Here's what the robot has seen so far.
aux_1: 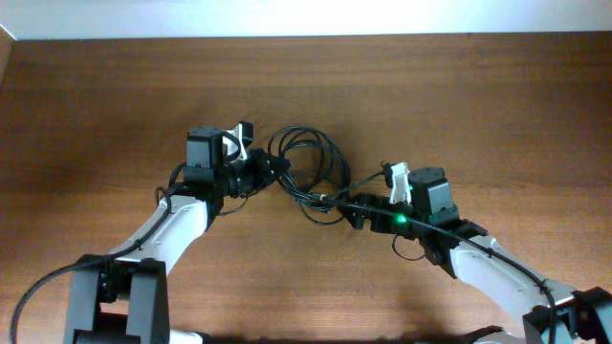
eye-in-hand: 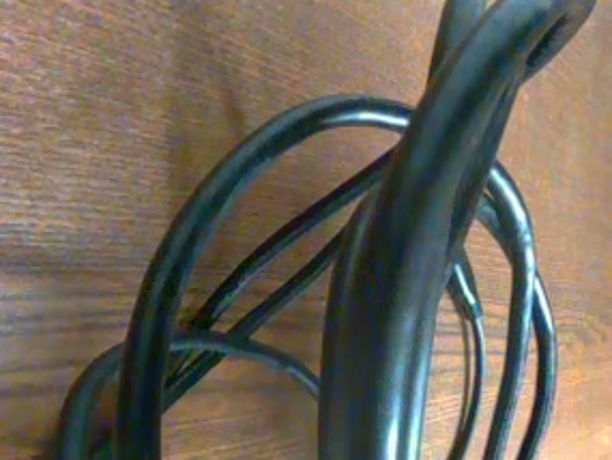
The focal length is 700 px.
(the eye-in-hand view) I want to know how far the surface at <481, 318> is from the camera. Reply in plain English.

Relative to the camera, the surface at <481, 318> sits at a depth of 0.341 m.

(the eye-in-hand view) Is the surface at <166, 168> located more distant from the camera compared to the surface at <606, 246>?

no

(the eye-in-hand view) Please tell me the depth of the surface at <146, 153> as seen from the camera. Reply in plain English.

The distance from the camera to the surface at <146, 153> is 0.197 m.

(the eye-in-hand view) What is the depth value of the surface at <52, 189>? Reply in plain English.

From where the picture was taken, the surface at <52, 189> is about 0.176 m away.

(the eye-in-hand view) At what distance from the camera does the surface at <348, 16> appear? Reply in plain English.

Looking through the camera, the surface at <348, 16> is about 0.266 m away.

